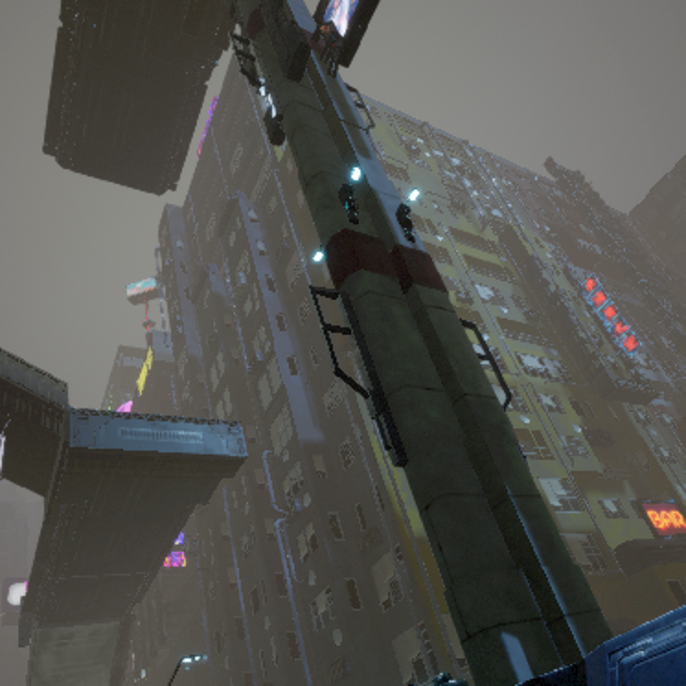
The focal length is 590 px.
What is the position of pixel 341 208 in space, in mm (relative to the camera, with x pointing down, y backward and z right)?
(-2413, -11460, -15)

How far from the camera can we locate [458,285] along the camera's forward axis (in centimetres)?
3755

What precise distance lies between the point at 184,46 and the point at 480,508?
25.1 metres

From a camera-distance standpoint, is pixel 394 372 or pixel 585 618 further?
pixel 394 372

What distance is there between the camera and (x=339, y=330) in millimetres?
9415

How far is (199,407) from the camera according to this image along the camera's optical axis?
40802 mm

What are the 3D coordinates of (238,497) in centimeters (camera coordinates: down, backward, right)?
(860, -3185, -578)

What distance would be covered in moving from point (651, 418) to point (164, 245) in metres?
41.4

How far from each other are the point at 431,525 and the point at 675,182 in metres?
69.8

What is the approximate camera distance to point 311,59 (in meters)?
16.3

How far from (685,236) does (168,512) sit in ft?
199

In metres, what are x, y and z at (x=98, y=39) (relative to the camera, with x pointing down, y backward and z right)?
(-11.66, -25.74, -9.56)

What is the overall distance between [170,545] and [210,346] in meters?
13.7

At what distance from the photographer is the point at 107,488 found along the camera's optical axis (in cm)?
2210

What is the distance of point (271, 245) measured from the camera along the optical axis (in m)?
36.3

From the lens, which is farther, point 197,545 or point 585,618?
point 197,545

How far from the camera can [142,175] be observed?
30.1 meters

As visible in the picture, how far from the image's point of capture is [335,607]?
71.1 ft

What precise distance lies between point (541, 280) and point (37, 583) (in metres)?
35.4

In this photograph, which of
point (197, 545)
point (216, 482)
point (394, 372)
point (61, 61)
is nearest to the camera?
point (394, 372)

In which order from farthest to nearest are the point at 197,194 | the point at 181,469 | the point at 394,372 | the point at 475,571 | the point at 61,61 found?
the point at 197,194, the point at 61,61, the point at 181,469, the point at 394,372, the point at 475,571

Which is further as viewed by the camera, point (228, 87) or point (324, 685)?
point (228, 87)

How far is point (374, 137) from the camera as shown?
156 feet
